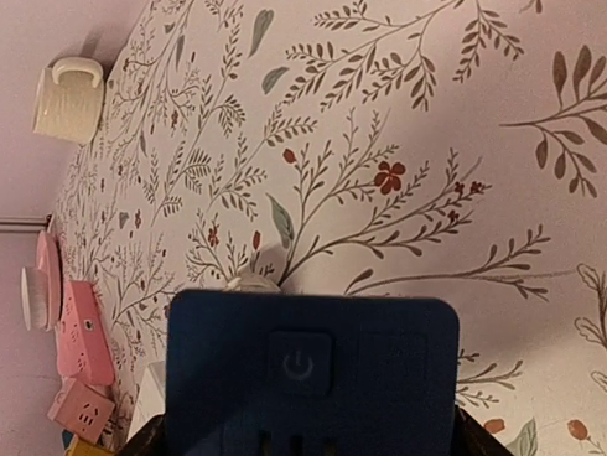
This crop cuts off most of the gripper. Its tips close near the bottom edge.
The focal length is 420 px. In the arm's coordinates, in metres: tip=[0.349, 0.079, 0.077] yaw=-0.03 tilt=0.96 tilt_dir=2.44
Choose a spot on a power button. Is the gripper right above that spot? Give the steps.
Power button: pixel (312, 389)
Where the gripper would land: (308, 435)
Offset right in the picture ≈ 0.017 m
Offset up in the picture ≈ 0.020 m
Picture right, in the arm's axes = (cos(yaw), sin(yaw)) = (cos(-0.03), sin(-0.03)) = (1.000, -0.030)
Picture up, in the arm's axes = (-sin(yaw), cos(yaw)) = (0.030, 1.000)
Move = offset right × picture right + offset up × picture up = 0.017 × (1.000, -0.030) + 0.020 × (0.030, 1.000) = (0.018, 0.019) m
Target = tip + move = (0.349, 0.079) + (0.018, 0.019) = (0.367, 0.098) m
Length of the move = √(0.018² + 0.019²) = 0.026 m
Lined up (within 0.02 m)? 0.026 ≥ 0.02, so no
